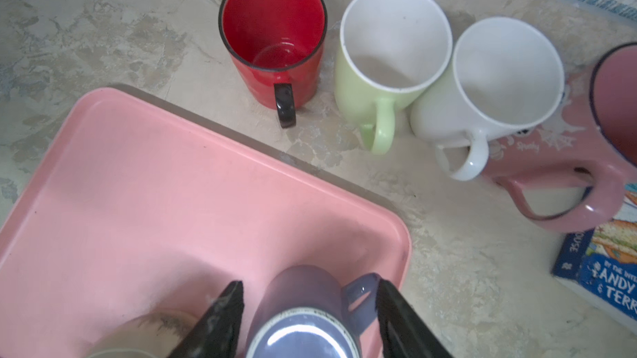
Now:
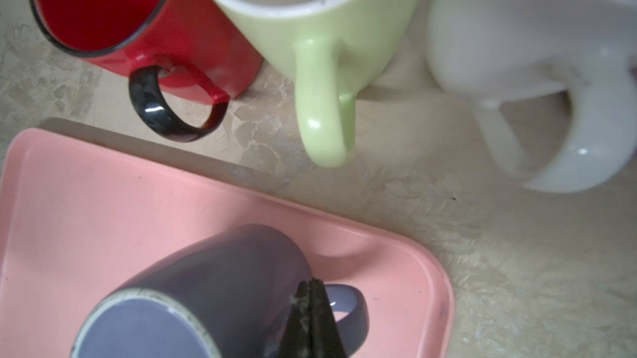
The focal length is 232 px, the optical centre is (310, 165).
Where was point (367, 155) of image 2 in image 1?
[371, 163]
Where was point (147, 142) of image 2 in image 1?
[214, 122]
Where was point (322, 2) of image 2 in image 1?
[400, 89]
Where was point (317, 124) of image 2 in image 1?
[384, 132]
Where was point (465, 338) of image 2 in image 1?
[413, 276]
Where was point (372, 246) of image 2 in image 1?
[368, 217]
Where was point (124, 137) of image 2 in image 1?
[194, 114]
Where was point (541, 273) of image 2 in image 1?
[452, 241]
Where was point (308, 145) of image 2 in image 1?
[377, 140]
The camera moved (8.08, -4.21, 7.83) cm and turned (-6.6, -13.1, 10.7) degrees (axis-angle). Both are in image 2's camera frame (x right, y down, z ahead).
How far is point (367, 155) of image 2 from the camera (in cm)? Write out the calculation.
Same point in image 1: (371, 163)
Lens distortion: small
Corrected for the turn = (371, 163) rotated by (6.6, 13.1, -10.7) degrees = (429, 117)
Shift in x = 429 - 367 = 62 px
Pixels from centre = 429 - 310 = 119 px
Depth = (focal length × move right - pixels from centre × move ahead) / shift = (232 × 8.08 - 119 × 7.83) / 62 = (1874.56 - 931.77) / 62 = 942.79 / 62 = 15.2 cm
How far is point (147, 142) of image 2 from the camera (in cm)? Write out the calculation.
Same point in image 1: (214, 122)
Lens distortion: small
Corrected for the turn = (214, 122) rotated by (6.6, 13.1, -10.7) degrees = (262, 111)
Shift in x = 262 - 147 = 115 px
Pixels from centre = 262 - 310 = -48 px
Depth = (focal length × move right - pixels from centre × move ahead) / shift = (232 × 8.08 - (-48) × 7.83) / 115 = (1874.56 - (-375.84)) / 115 = 2250.4 / 115 = 19.6 cm
